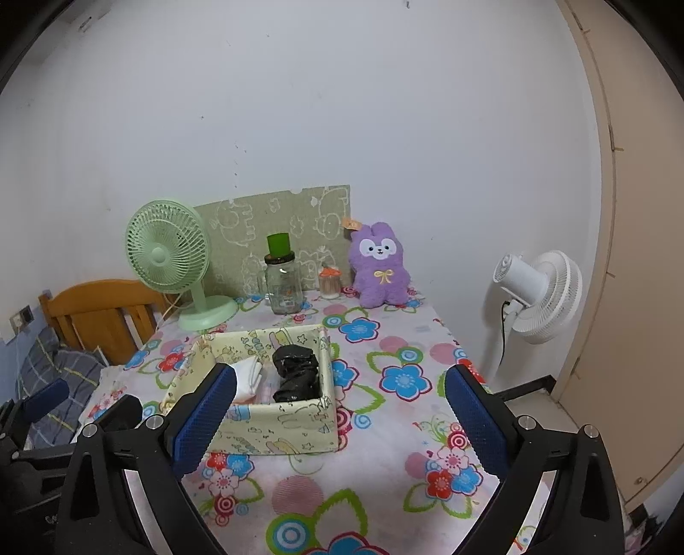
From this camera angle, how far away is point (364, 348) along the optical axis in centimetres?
47.2

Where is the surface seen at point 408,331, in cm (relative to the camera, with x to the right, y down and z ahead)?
(13.7, 7.8, 50.6)

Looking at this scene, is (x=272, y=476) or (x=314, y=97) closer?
(x=272, y=476)

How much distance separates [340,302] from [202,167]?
1.736ft

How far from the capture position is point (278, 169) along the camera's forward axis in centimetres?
61.7

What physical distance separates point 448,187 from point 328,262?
1.330ft

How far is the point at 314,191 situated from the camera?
0.647 metres

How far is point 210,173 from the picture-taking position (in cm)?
60.2

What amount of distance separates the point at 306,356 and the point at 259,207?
488 mm

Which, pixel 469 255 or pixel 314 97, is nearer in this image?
pixel 314 97

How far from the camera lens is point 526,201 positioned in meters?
0.675

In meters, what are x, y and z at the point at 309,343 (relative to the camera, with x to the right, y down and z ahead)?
(-0.044, 0.074, 0.375)

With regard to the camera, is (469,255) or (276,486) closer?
(276,486)

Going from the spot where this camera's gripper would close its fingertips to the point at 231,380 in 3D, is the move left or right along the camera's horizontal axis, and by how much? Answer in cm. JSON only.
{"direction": "left", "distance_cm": 4.8}

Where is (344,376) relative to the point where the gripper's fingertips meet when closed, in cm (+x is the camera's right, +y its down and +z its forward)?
(0.6, 9.7, 27.7)

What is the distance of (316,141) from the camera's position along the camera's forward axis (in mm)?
594

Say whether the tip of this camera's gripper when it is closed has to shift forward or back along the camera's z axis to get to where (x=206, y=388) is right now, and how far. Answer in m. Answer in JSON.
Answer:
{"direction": "back", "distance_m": 0.043}

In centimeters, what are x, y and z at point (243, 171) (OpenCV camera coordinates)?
(-25.3, -31.9, 61.0)

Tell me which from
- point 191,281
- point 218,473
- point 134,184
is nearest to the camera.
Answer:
point 218,473

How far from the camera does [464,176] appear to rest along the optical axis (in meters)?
0.644

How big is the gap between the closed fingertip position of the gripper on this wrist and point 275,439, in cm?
19.1

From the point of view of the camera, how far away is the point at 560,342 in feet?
3.044

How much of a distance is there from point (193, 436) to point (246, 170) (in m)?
0.686

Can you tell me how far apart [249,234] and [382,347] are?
1.532 ft

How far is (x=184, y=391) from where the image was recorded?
0.273 m

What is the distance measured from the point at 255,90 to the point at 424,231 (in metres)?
0.617

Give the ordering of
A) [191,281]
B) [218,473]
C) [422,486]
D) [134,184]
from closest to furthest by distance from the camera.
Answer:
[422,486], [218,473], [191,281], [134,184]
